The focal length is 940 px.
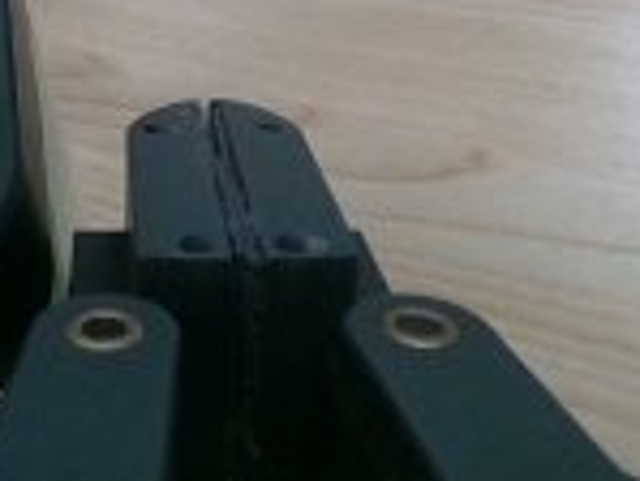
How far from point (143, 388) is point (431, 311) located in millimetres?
25

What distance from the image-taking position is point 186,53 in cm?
20.2

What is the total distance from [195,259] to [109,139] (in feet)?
0.37

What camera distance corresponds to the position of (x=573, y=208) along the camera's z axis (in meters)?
0.17

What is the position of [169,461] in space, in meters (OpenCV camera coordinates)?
(-0.010, 0.014, 0.060)

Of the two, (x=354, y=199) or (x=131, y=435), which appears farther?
(x=354, y=199)

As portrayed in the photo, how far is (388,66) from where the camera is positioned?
198 millimetres

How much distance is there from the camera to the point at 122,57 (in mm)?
201

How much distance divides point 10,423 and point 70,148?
131 mm

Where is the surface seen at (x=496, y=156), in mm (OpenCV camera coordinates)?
(31, -16, 181)

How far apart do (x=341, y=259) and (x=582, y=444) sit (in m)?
0.02

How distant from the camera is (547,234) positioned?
0.554 ft

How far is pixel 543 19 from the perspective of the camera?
20.6cm

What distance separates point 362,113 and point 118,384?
0.427 ft

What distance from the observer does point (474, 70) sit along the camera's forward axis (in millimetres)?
196

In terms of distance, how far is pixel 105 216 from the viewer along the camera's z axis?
17.2 centimetres

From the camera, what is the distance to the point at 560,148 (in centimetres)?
18.2

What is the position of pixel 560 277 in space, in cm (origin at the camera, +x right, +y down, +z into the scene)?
(3.8, 0.5, 16.3)

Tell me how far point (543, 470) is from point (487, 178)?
119 millimetres
